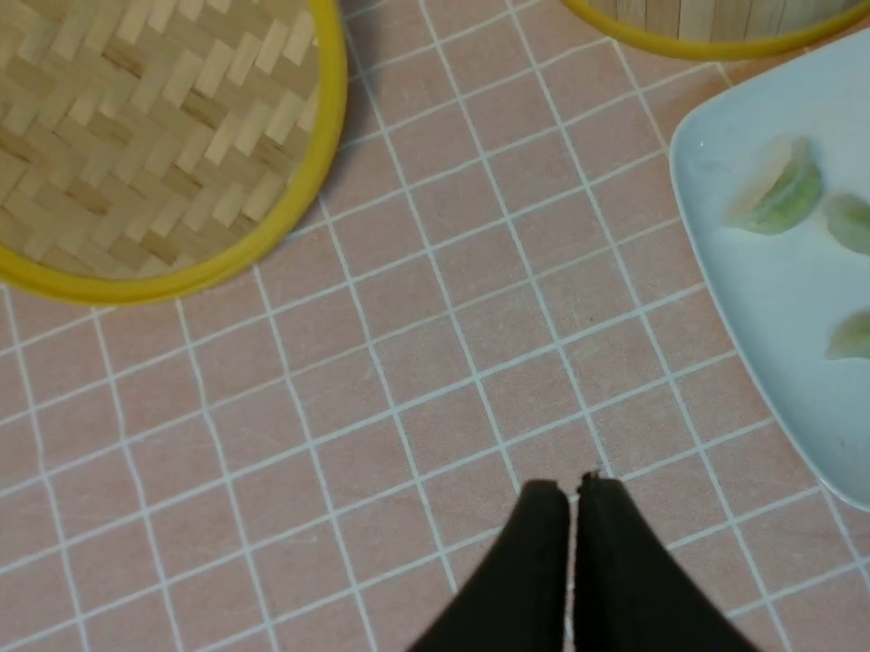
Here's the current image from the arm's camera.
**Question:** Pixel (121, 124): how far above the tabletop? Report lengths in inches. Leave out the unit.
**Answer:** 0.6

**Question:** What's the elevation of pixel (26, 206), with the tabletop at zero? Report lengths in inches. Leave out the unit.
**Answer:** 0.7

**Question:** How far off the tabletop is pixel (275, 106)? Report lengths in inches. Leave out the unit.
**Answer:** 0.8

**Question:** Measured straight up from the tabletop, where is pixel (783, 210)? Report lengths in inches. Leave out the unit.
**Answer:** 0.7

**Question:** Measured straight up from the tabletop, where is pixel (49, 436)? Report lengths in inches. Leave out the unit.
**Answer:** 0.0

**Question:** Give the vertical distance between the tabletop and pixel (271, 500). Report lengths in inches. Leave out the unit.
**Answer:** 0.0

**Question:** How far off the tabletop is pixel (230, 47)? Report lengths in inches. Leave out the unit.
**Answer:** 1.0

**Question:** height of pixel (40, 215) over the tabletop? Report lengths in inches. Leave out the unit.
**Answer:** 0.6

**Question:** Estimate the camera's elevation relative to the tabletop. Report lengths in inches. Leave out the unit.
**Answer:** 16.8

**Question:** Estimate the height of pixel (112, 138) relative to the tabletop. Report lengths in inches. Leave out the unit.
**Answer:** 0.6

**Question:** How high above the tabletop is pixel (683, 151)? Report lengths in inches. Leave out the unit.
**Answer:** 0.9

